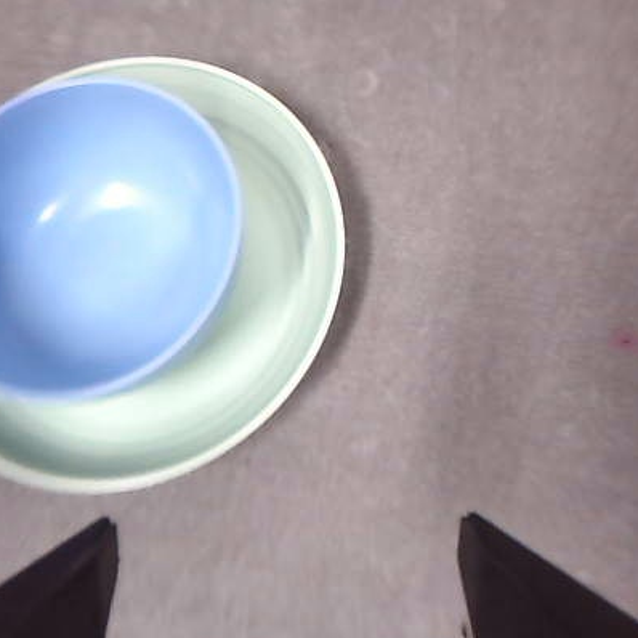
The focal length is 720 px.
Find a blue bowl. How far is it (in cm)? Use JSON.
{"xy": [76, 231], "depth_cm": 34.6}
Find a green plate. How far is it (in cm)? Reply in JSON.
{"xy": [133, 440], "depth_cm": 31.1}
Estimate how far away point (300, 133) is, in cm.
31.8
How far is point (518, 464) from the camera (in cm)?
29.1
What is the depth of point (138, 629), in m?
0.294
